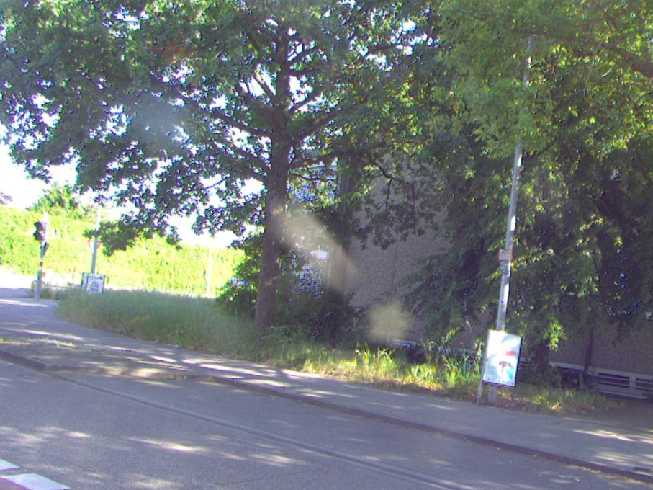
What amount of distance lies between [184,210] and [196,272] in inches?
2494

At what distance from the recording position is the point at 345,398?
36.7 ft

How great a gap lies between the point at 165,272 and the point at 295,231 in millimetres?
59014

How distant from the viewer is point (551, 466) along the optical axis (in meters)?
7.78

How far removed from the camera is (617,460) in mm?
7961

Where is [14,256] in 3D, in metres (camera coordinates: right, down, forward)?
(-26.06, 1.23, 67.82)

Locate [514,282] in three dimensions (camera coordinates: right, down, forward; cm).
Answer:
(361, 66, 1340)

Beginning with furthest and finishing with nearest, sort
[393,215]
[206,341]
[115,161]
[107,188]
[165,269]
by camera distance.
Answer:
1. [165,269]
2. [393,215]
3. [107,188]
4. [115,161]
5. [206,341]

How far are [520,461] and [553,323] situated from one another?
5534mm

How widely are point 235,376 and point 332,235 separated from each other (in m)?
11.4

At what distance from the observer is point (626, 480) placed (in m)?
7.36

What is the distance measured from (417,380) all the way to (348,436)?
180 inches

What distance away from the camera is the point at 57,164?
765 inches

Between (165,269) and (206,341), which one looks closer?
(206,341)

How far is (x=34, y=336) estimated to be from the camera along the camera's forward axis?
16.4 metres

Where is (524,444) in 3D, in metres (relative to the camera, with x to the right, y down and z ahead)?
(2.49, 2.42, 8.60)

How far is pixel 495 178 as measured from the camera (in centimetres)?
1344

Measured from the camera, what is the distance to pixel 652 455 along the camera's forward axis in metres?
8.39

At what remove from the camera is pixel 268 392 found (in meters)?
11.5

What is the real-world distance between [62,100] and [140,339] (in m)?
5.17

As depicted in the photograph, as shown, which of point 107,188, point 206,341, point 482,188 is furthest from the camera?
point 107,188

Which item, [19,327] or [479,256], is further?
[19,327]
